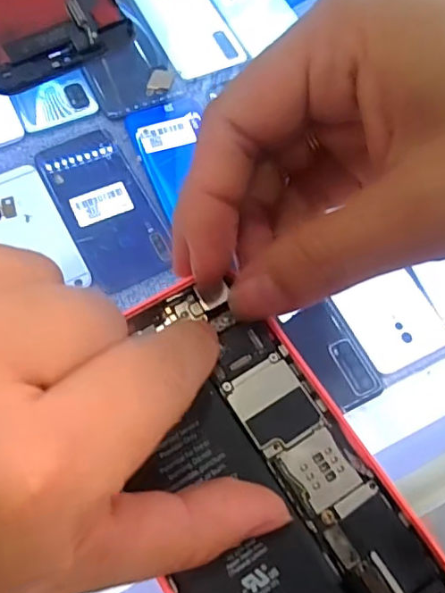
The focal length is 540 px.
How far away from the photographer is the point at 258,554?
129mm

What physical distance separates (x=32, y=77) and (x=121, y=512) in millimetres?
143

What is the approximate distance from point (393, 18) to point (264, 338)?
8.1cm

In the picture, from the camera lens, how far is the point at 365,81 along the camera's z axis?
0.12 meters

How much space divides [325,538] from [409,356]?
0.34 meters

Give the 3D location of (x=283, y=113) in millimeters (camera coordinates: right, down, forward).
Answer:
(14, -42, 127)

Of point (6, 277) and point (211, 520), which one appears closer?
point (6, 277)

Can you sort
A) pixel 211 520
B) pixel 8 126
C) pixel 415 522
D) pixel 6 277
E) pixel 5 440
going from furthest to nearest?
pixel 8 126
pixel 415 522
pixel 211 520
pixel 6 277
pixel 5 440

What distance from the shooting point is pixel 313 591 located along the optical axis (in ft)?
0.42

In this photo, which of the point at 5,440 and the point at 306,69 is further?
the point at 306,69

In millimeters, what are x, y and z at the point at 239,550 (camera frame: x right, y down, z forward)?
(4, 60, 129)

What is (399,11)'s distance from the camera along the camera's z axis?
11.1 cm

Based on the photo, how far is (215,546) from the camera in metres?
0.11

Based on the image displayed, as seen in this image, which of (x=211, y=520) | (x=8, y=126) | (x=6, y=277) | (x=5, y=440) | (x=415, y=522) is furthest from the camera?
(x=8, y=126)

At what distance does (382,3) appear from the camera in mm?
112

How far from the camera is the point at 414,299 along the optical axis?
1.527 ft

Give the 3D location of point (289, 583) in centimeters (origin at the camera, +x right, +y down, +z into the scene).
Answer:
(1.5, 6.7, 12.7)

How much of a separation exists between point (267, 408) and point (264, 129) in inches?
2.76

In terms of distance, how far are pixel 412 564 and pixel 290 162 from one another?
0.359 ft

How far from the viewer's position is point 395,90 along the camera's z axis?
0.381ft

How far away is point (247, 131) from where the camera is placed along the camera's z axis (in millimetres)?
131

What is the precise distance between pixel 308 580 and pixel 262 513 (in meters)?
0.02
